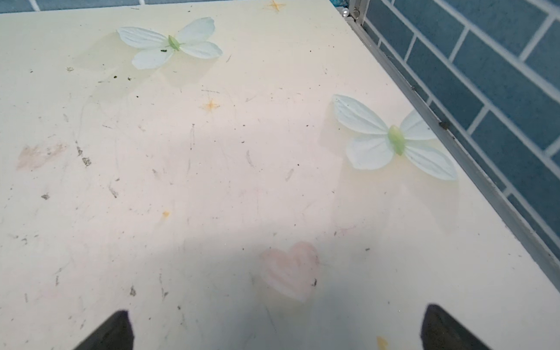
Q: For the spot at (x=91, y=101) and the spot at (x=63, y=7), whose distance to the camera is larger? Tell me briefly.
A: That's the spot at (x=63, y=7).
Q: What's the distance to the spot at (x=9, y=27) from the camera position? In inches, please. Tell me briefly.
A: Depth: 11.8 in.
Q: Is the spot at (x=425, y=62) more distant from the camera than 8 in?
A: Yes.
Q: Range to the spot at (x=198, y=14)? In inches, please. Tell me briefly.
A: I'd estimate 13.6 in.
